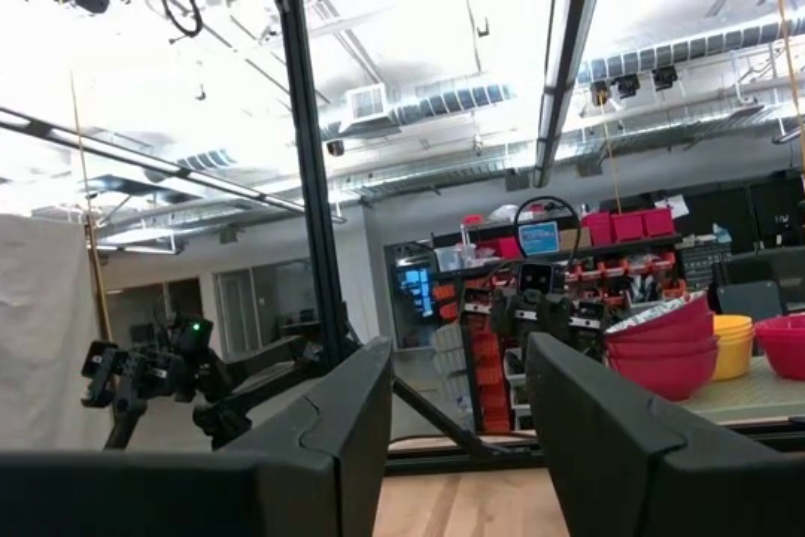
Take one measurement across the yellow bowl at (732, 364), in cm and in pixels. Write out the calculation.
Physical size ≈ 4.7 cm
Edges: (730, 377), (736, 339)
Size in pixels = √((736 - 730)² + (377 - 339)²) = 38 px
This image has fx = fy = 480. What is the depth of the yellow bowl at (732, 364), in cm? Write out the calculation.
Distance from the camera = focal length × physical size / size in pixels = 480 × 4.7 / 38 = 59.4 cm
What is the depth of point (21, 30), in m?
2.558
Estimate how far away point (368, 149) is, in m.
4.565
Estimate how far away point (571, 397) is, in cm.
8.1
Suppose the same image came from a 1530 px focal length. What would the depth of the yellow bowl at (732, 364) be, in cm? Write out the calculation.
Distance from the camera = focal length × physical size / size in pixels = 1530 × 4.7 / 38 = 189.2 cm
